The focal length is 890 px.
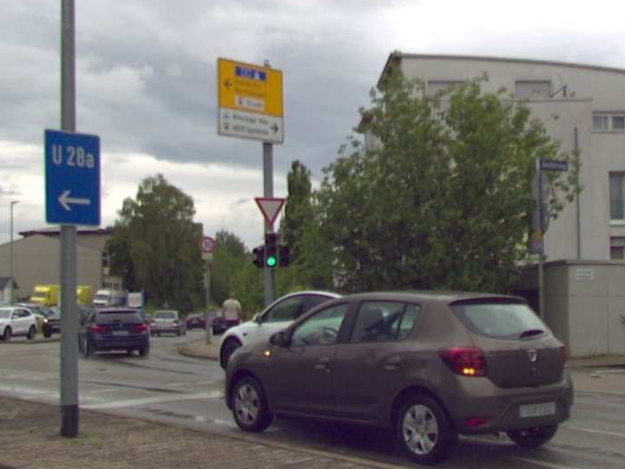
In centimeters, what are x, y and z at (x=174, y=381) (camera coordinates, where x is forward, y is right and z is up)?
(1630, -254, -262)

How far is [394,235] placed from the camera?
20.8 metres

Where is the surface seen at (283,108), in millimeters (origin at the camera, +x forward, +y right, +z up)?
(22318, -695, 3033)

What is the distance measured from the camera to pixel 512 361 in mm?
7011

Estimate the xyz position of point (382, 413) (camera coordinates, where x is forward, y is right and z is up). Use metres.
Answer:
(7.96, 0.64, -1.57)

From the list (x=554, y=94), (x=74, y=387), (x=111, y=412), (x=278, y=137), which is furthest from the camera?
(x=554, y=94)

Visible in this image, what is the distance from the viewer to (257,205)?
71.6ft

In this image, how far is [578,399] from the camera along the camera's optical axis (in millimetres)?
7216

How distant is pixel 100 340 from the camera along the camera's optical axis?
2430 centimetres

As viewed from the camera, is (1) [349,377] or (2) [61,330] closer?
(1) [349,377]

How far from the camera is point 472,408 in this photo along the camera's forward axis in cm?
729

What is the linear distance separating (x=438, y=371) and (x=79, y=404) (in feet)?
21.1

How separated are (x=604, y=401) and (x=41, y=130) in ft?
18.0

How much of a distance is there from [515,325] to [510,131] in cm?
1471

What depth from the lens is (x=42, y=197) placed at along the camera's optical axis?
8198 mm

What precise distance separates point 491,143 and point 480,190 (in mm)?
1135

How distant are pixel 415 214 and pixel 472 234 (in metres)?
3.41

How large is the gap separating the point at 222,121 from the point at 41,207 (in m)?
13.2

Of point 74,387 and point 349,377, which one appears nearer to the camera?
point 349,377

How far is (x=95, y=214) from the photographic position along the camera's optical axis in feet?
28.9

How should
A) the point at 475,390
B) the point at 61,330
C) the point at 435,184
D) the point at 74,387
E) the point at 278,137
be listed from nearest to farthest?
1. the point at 475,390
2. the point at 74,387
3. the point at 435,184
4. the point at 278,137
5. the point at 61,330

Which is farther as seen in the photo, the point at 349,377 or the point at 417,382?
the point at 349,377

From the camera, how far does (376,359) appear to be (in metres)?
8.27
